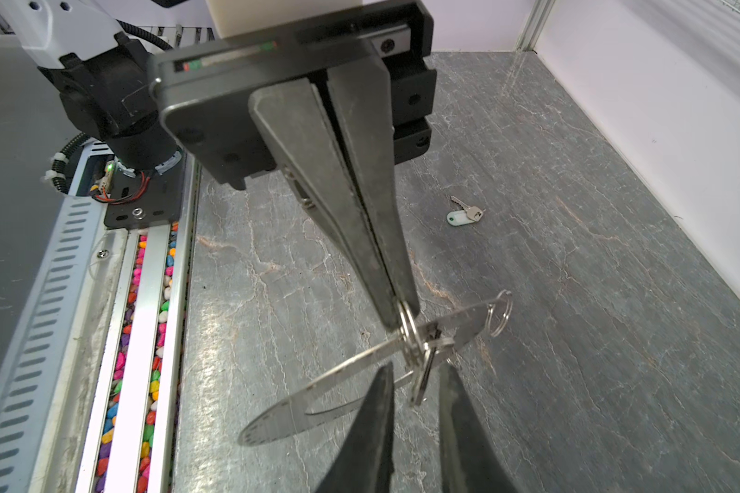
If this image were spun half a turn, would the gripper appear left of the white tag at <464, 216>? No
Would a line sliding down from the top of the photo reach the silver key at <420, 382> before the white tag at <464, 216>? No
